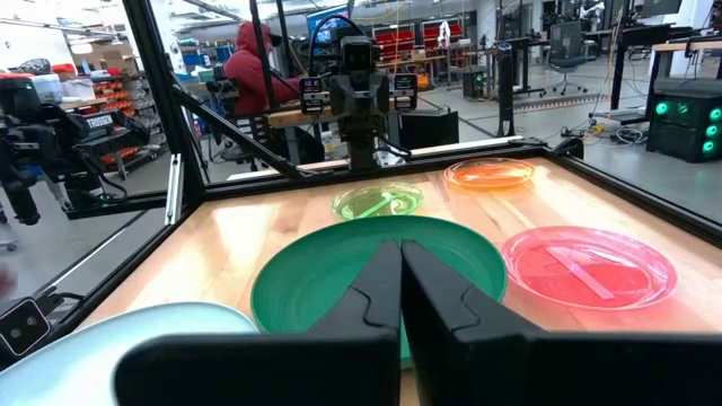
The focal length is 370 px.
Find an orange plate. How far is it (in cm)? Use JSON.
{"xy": [487, 173], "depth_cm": 66.7}
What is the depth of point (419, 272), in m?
0.082
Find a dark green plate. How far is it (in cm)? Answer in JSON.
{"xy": [307, 275], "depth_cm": 40.9}
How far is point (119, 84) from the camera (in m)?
4.358
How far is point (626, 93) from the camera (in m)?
3.983
